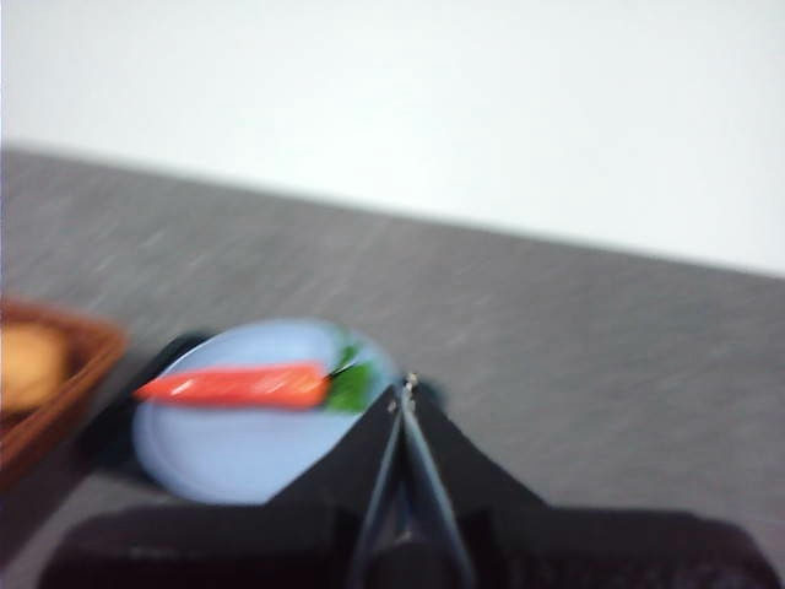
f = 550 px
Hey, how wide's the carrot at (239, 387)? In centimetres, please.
3.3 centimetres
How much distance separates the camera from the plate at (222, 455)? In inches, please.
16.6 inches
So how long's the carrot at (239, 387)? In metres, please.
0.141 metres
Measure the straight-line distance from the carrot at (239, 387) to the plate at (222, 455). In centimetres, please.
5.2 centimetres
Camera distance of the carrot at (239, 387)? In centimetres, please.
43.4 centimetres
